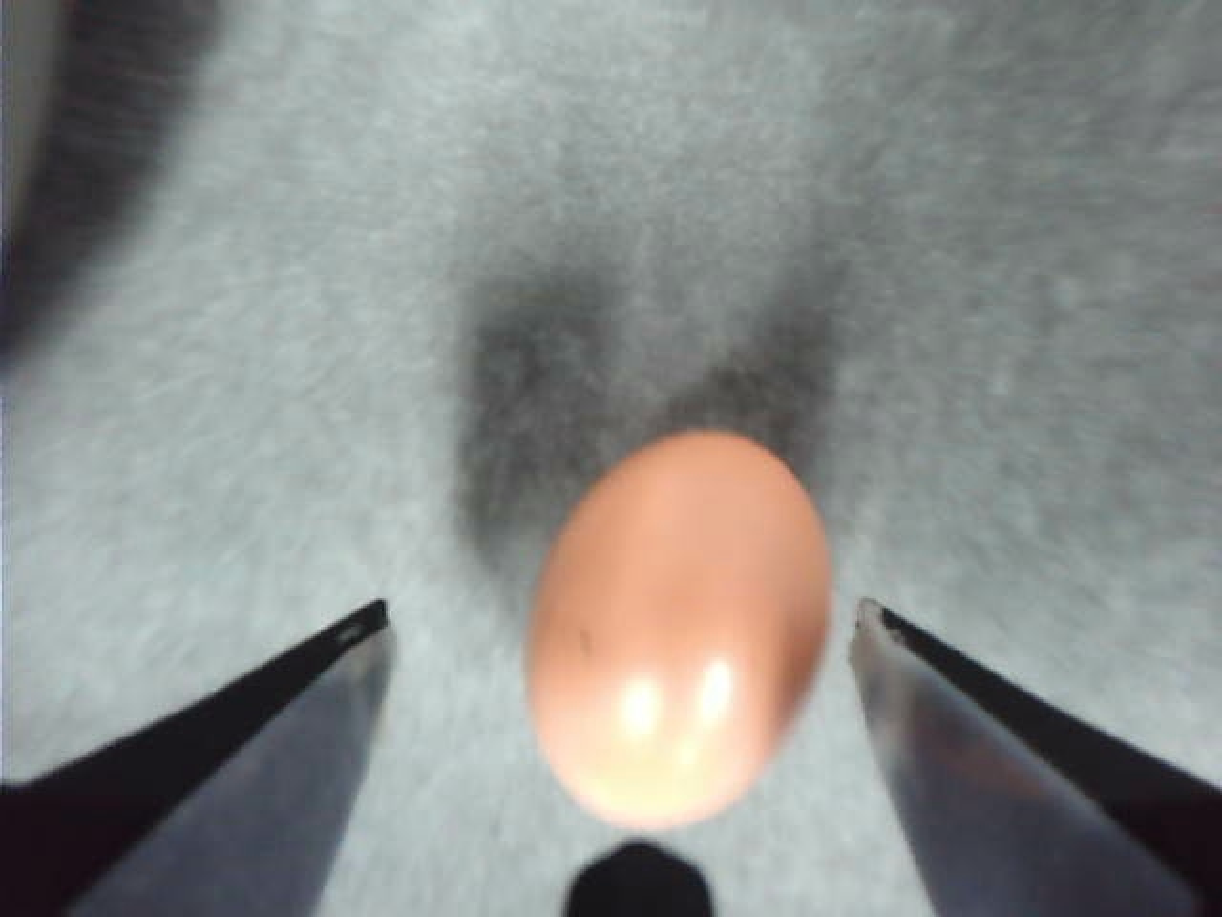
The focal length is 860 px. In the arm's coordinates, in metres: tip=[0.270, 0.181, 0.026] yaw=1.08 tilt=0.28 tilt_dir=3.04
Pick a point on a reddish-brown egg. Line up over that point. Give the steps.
Reddish-brown egg: pixel (682, 623)
Spot straight below the gripper: (625, 622)
Gap right in the picture ≈ 0.009 m
Gap up in the picture ≈ 0.007 m
Picture right, in the arm's axes = (cos(yaw), sin(yaw)) = (cos(1.08), sin(1.08)) = (0.471, 0.882)
Picture up, in the arm's axes = (-sin(yaw), cos(yaw)) = (-0.882, 0.471)
Move = gap right × picture right + gap up × picture up = 0.009 × (0.471, 0.882) + 0.007 × (-0.882, 0.471) = (-0.002, 0.011) m
New position = tip + move = (0.270, 0.181) + (-0.002, 0.011) = (0.268, 0.192) m
Distance to move = √((-0.002)² + 0.011²) = 0.011 m
Already lined up (within 0.02 m)? 0.011 < 0.02, so yes
